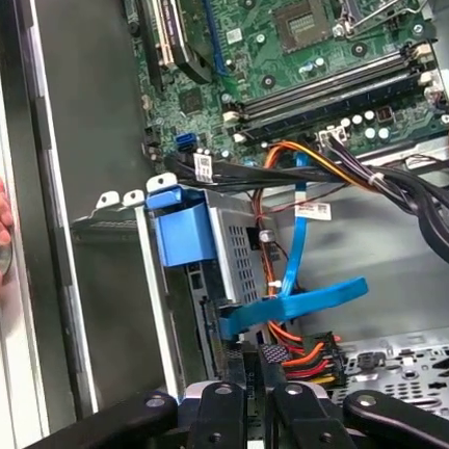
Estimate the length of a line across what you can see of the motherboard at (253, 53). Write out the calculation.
Physical size ≈ 25.4 cm
Edges: (138, 64), (431, 37)
Size in the image = √((431 − 138)² + (64 − 37)²) = 294 px
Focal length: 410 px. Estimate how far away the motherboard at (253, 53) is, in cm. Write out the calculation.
Depth = focal length × physical size ÷ size in the image = 410 × 25.4 ÷ 294 = 35.4 cm
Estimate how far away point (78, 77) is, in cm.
28.6
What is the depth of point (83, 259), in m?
0.261
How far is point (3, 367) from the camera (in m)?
0.452
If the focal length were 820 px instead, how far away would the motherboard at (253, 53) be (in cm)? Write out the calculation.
Depth = focal length × physical size ÷ size in the image = 820 × 25.4 ÷ 294 = 70.8 cm
